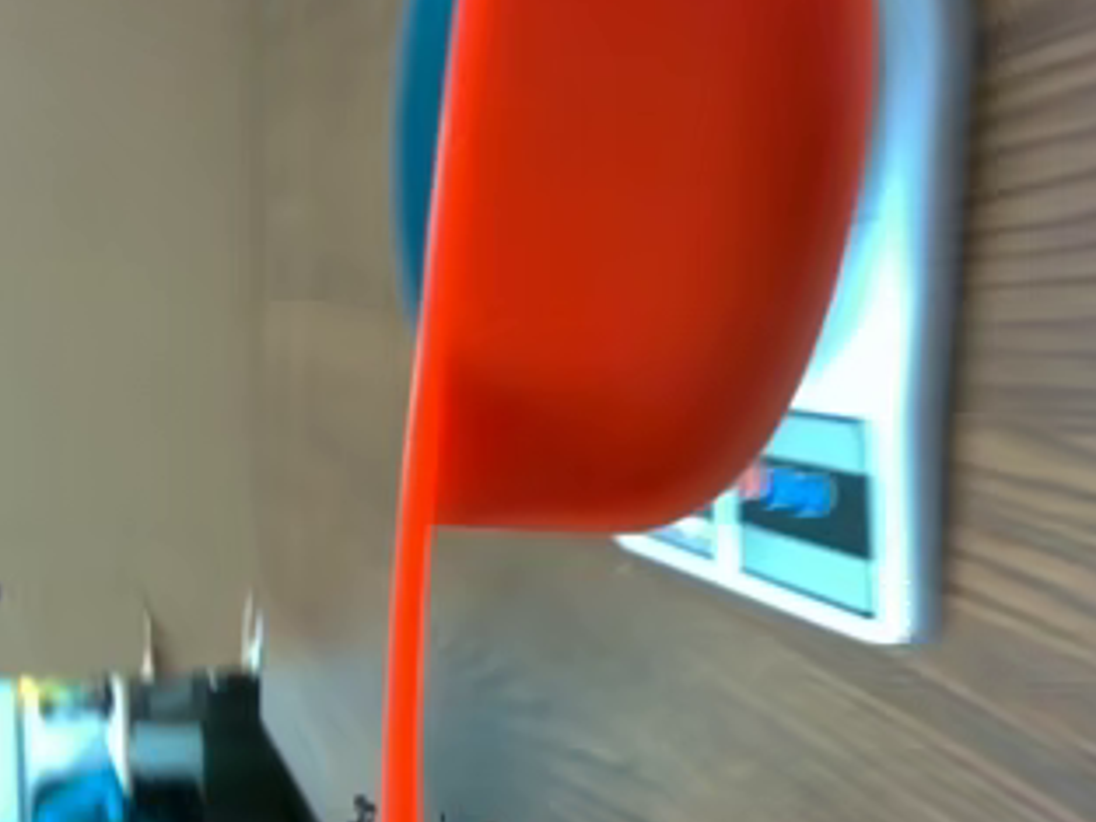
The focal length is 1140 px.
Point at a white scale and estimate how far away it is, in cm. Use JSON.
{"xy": [814, 540], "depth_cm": 32.6}
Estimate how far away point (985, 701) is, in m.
0.290
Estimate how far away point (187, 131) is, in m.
1.045
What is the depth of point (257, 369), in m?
1.114
